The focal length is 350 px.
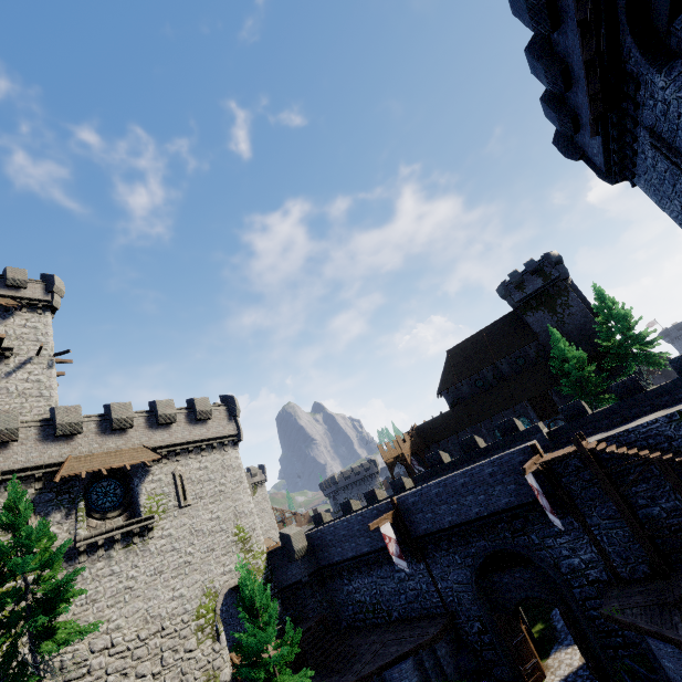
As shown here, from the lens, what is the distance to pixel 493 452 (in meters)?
23.9

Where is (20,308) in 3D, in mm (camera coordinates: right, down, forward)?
(-26167, -2645, 28604)

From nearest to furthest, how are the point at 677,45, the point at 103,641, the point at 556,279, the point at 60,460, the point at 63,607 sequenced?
the point at 677,45, the point at 63,607, the point at 103,641, the point at 60,460, the point at 556,279

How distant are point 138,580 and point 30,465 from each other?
8993mm

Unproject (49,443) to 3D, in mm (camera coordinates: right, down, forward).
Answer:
(-17224, 6052, 20746)

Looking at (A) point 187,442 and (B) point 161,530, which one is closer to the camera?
(B) point 161,530

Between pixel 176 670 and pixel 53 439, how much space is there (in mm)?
14684

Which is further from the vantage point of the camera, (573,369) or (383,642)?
(573,369)

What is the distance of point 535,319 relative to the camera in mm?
44902

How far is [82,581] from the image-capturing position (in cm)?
1890

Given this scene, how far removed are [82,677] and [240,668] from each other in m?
7.62

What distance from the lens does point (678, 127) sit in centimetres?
999

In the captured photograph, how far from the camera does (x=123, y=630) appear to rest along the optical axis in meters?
19.0

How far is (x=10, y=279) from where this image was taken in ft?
94.2

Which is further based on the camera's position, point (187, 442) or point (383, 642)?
point (187, 442)

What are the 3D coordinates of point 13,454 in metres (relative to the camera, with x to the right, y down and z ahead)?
(-18.06, 6.27, 19.38)

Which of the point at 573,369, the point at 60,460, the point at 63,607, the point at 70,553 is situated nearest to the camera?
the point at 63,607

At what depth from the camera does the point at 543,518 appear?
19.2 meters

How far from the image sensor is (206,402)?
2907 cm

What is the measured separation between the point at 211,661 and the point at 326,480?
58.7 meters

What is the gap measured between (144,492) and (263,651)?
1252cm

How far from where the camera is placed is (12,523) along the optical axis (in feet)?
51.5

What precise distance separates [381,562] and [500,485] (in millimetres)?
10716
